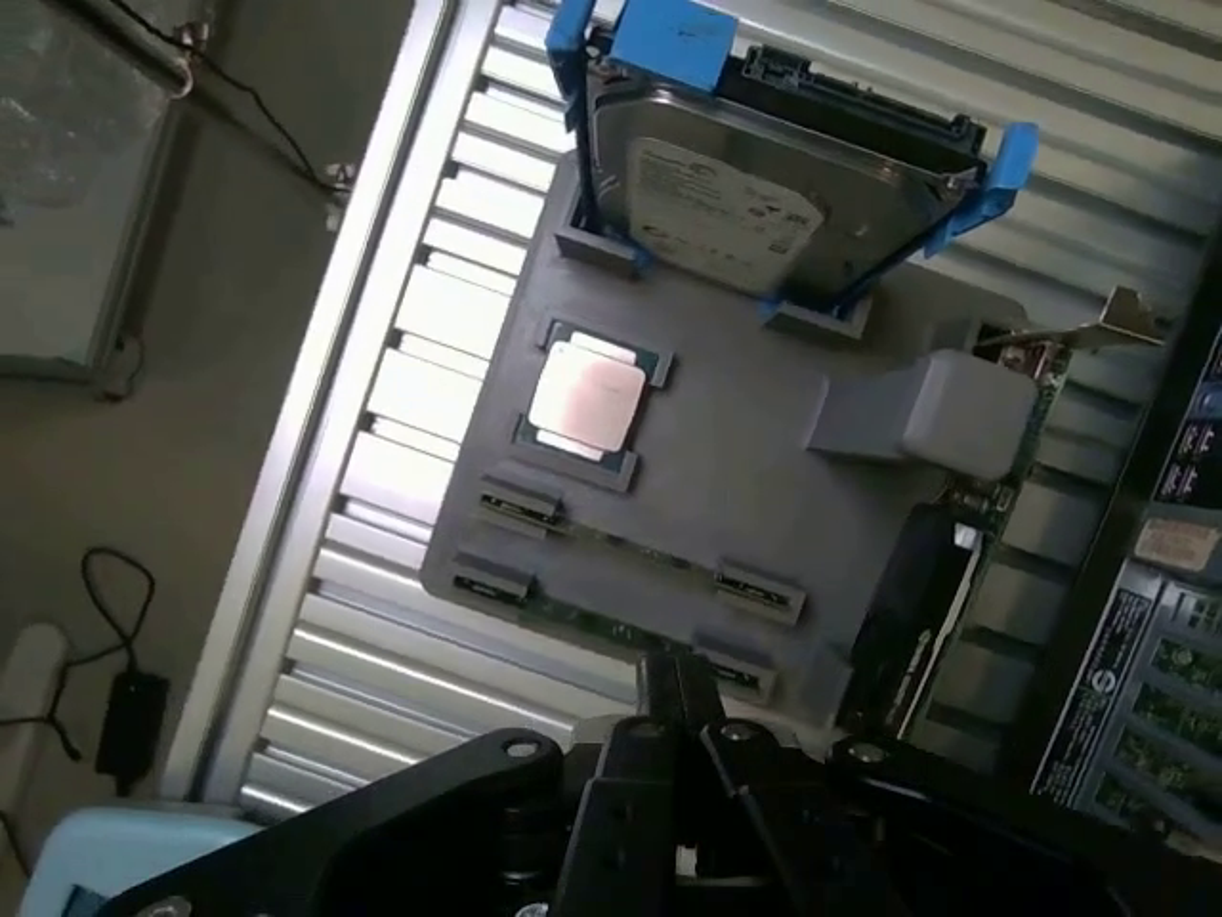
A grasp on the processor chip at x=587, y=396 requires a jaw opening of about 0.04 m.
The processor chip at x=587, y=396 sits 0.32 m from the camera.
